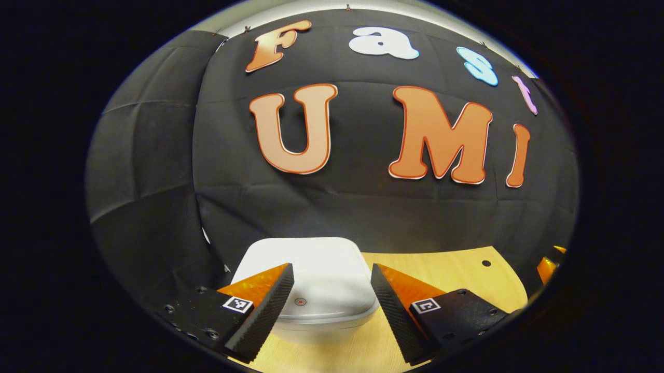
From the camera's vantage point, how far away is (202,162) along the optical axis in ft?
1.77

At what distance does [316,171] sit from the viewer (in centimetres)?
53.7

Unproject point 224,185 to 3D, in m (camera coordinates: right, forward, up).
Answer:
(-0.442, 0.582, 0.020)

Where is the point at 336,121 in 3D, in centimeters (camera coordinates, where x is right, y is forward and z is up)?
(1.6, 45.5, 23.2)

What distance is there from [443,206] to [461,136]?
297 mm

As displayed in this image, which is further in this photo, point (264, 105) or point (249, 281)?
point (264, 105)

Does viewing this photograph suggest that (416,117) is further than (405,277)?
Yes

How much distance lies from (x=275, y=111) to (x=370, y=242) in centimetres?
67.5

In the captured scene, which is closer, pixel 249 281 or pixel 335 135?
pixel 249 281

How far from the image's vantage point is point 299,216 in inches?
25.32

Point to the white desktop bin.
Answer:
(312, 282)

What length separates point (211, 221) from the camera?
0.62 metres

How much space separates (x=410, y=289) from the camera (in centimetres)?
9.2

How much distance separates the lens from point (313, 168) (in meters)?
0.54

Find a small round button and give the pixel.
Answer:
(300, 301)

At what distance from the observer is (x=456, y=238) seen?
575 millimetres

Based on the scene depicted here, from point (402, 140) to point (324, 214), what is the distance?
0.40 m

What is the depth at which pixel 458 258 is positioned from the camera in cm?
56.1

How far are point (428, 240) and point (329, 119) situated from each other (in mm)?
670
